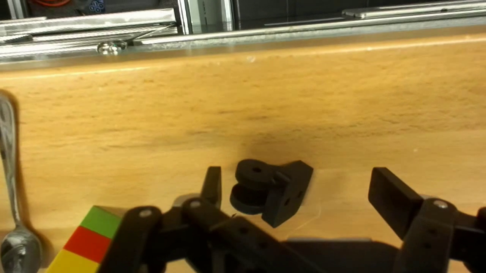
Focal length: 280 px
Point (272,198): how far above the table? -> Its height is 24 mm.
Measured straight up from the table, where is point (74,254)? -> Its height is 38 mm.
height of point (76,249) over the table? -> Its height is 35 mm.
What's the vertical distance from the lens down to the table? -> It's 156 mm up.
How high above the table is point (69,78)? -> It's 0 mm up.
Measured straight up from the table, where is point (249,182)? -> Its height is 20 mm.
